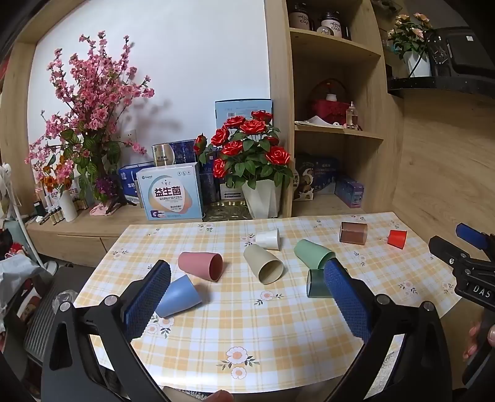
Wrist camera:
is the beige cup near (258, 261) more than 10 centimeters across No
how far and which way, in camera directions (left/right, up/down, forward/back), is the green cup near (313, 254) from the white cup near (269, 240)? 10.5 centimeters right; 2.3 centimeters down; 8.9 centimeters back
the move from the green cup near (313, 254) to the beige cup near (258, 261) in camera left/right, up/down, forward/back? 14.0 centimeters left; 0.9 centimeters down; 1.1 centimeters back
